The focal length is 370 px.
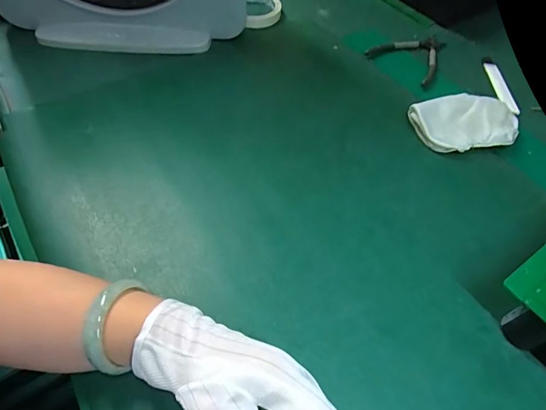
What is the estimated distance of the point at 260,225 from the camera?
0.404m

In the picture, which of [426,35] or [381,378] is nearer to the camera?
[381,378]

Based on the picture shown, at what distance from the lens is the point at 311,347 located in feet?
1.073

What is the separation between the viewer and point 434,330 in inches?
13.62

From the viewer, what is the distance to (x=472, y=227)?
0.405m

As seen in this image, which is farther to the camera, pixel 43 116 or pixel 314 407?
pixel 43 116

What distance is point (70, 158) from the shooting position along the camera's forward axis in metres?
0.436

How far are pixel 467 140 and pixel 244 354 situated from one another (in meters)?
0.394

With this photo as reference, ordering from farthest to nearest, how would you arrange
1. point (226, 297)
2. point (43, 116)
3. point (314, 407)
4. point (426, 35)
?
point (426, 35) > point (43, 116) > point (226, 297) > point (314, 407)

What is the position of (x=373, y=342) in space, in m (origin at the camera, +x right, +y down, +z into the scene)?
(0.089, 0.122, 0.334)

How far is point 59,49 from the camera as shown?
53.7cm

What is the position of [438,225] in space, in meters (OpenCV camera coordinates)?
(0.179, 0.023, 0.406)

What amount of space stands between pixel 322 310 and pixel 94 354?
19.2 centimetres

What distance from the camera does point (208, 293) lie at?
353 millimetres

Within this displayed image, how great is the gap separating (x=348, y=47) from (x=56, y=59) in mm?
439

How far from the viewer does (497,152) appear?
1.560ft

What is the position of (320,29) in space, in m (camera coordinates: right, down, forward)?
(0.081, -0.295, 0.631)

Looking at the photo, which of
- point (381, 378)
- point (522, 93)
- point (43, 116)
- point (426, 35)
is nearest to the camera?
point (381, 378)

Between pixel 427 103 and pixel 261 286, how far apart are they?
13.00 inches

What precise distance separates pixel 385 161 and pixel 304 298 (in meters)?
0.210

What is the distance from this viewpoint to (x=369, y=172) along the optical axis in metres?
0.455

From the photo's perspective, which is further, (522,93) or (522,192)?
(522,93)

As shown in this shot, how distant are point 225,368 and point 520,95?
1.907ft
